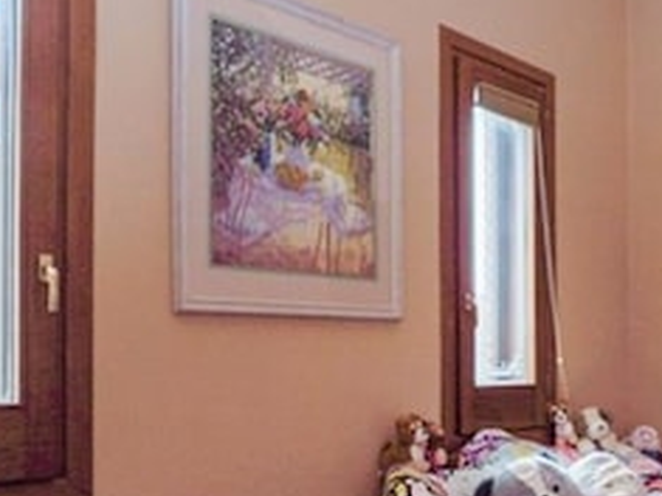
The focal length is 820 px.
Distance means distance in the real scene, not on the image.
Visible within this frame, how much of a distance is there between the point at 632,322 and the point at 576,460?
1100 millimetres

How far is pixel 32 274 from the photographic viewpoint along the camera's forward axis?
2158mm

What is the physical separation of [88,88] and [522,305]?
182 cm

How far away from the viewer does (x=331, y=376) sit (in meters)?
2.62

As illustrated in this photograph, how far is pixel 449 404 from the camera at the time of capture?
2921 mm

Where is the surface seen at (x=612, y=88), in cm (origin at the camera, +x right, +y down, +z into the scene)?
(133, -76, 380)

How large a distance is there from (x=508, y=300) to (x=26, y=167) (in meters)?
1.86

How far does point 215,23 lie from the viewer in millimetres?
2505

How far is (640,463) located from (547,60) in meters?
1.73

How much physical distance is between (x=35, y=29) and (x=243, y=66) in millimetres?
536

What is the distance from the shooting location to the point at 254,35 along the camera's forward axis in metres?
2.58

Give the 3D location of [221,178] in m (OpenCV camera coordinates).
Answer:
(-0.27, -0.18, 2.47)

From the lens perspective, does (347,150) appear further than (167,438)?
Yes

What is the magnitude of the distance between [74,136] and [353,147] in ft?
2.76

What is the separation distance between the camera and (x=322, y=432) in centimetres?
257

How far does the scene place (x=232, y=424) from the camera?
2.39m

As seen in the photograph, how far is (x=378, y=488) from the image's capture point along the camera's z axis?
2.66 meters

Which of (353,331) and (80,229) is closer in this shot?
(80,229)

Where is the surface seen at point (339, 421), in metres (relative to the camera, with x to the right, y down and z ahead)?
(0.04, 0.55, 2.61)

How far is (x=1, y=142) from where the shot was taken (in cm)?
219
